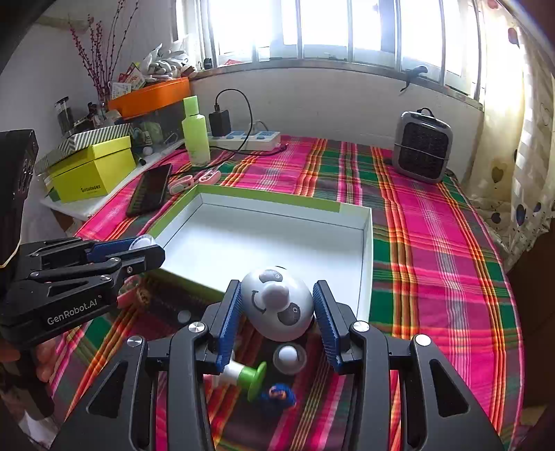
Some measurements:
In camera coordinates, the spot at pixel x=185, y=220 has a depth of 28.4 centimeters.
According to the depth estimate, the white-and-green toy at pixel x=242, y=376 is 12.2 centimeters from the camera.
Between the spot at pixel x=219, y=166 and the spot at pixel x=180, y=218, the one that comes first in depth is the spot at pixel x=180, y=218.
